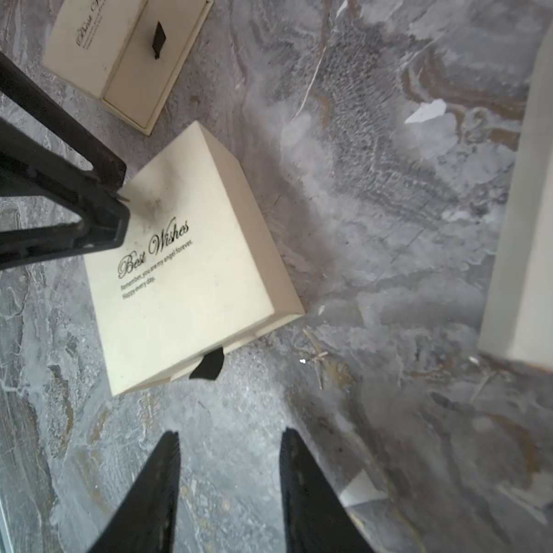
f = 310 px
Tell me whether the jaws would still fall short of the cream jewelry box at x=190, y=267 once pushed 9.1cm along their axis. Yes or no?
no
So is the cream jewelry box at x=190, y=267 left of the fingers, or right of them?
left
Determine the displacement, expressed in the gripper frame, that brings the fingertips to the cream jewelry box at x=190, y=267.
left by 1.7cm, up by 3.8cm, forward by 4.2cm
